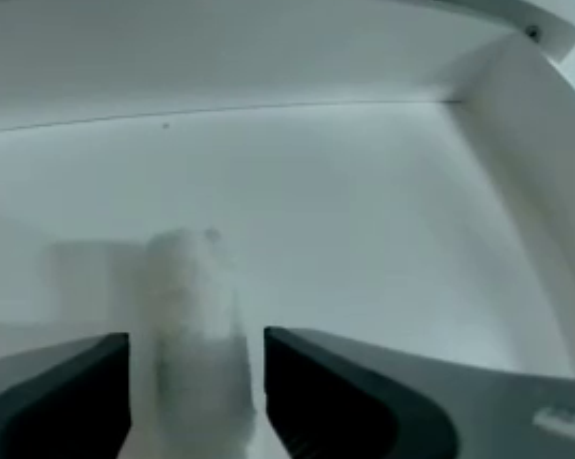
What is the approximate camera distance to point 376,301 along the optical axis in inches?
6.64

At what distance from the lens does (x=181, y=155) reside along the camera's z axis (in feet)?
0.52

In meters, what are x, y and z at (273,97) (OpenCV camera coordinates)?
(-0.006, -0.079, 0.187)

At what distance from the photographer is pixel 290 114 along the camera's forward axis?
196 mm

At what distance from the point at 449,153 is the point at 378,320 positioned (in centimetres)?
14.0

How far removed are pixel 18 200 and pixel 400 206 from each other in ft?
0.68

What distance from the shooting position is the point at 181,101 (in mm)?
162

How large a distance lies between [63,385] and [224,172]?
12.7 cm

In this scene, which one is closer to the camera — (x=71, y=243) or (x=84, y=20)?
(x=84, y=20)

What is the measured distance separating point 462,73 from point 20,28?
0.928 feet

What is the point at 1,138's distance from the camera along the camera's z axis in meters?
0.12

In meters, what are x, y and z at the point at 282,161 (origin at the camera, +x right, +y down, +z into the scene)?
(-0.002, -0.037, 0.180)

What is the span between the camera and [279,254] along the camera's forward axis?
159 millimetres

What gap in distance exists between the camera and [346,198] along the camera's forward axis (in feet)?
0.61

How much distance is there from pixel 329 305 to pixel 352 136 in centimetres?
10.8

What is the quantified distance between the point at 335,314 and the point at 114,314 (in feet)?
0.33

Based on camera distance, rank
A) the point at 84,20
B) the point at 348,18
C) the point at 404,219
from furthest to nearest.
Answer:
the point at 404,219
the point at 348,18
the point at 84,20

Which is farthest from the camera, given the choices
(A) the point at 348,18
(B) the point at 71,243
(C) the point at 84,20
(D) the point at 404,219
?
(D) the point at 404,219

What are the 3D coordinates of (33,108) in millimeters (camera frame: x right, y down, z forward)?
(-127, -61, 123)

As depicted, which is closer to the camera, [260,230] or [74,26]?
[74,26]

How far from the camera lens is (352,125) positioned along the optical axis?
0.21 m

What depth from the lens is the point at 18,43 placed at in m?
0.09

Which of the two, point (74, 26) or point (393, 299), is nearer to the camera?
point (74, 26)
